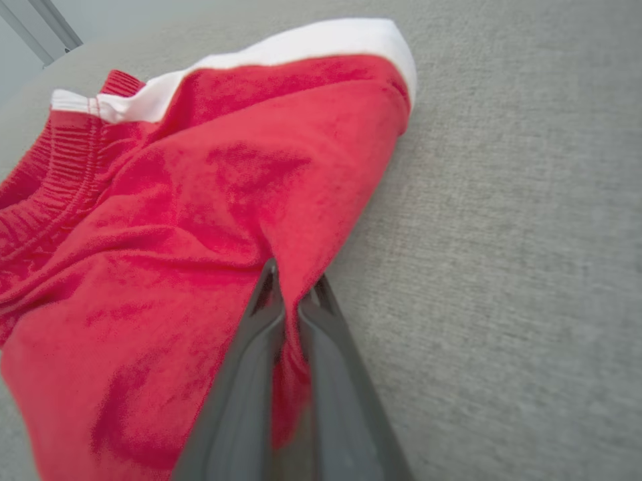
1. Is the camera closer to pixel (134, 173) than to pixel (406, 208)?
nope
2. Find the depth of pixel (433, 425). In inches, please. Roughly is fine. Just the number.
4
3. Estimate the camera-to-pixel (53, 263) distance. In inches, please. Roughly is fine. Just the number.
5
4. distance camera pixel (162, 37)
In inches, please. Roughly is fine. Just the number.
12
